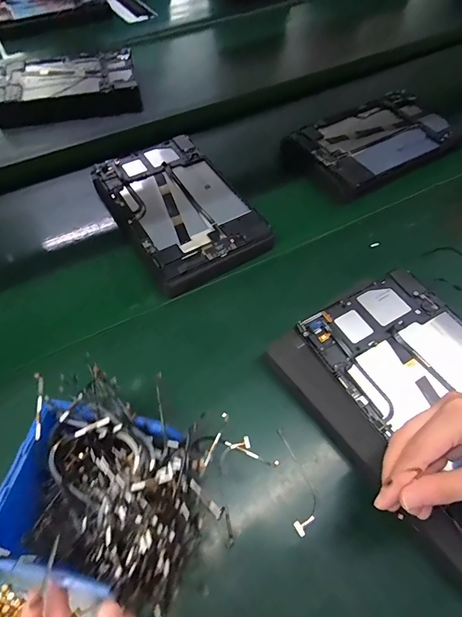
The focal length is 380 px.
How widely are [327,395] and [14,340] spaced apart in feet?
1.110

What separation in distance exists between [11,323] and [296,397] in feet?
1.072

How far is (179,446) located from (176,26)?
1.034 m

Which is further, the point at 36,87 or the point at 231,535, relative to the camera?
the point at 36,87

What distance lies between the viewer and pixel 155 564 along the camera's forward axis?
0.247 metres

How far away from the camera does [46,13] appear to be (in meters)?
0.810

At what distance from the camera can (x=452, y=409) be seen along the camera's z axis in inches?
9.53

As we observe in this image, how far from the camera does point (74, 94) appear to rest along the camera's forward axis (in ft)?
2.035

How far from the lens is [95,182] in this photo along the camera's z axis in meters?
0.527

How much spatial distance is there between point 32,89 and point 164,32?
49.6 cm

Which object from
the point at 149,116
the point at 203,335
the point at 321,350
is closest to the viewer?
the point at 321,350

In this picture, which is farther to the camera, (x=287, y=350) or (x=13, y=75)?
(x=13, y=75)

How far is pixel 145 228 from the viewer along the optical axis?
47.1 cm

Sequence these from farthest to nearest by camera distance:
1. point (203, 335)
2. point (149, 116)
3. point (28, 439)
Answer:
1. point (149, 116)
2. point (203, 335)
3. point (28, 439)

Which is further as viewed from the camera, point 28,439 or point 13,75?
point 13,75

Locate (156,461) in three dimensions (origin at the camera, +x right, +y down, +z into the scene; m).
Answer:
(-0.059, 0.120, 0.293)

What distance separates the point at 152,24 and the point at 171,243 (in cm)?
80.7

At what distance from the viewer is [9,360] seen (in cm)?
40.1

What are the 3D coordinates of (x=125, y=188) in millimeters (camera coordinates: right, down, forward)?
(-143, -162, 510)

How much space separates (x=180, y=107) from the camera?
888 mm

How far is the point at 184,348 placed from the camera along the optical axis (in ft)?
1.435

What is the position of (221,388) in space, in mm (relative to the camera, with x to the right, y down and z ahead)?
(-11, 93, 437)

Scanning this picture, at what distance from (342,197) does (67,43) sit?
0.953m
